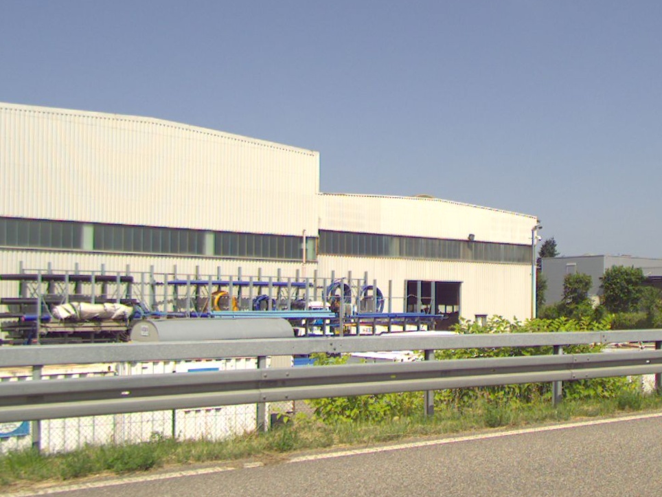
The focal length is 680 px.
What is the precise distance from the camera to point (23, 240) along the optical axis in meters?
34.6

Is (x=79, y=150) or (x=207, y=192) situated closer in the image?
(x=79, y=150)

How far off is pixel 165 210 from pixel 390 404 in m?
30.8

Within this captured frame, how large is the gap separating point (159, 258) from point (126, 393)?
3291 centimetres

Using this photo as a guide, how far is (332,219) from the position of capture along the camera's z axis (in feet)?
142

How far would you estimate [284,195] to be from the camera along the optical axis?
4183 centimetres

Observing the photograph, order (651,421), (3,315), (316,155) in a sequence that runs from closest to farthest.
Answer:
(651,421) → (3,315) → (316,155)

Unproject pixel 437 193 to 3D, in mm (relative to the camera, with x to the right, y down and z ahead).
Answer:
(7603, -3753, 47856)

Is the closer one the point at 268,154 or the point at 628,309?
the point at 268,154

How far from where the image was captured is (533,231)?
172ft

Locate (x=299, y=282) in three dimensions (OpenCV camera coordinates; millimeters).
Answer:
(-1850, 2014, 41897)

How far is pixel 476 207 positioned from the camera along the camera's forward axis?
49.7 meters

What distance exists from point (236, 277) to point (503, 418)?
106ft

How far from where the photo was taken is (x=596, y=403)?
307 inches

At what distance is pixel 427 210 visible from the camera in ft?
155

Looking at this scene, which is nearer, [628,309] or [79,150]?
[79,150]

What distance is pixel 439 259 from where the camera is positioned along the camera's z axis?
157 ft

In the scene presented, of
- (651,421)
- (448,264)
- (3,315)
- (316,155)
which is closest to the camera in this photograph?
(651,421)

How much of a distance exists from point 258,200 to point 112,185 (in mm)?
8265

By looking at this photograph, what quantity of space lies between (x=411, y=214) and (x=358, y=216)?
4.32 m

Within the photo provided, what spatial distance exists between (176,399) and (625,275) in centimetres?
5313

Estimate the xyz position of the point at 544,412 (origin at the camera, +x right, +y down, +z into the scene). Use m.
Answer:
(2.39, 1.76, 7.32)

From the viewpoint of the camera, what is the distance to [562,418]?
22.9 ft
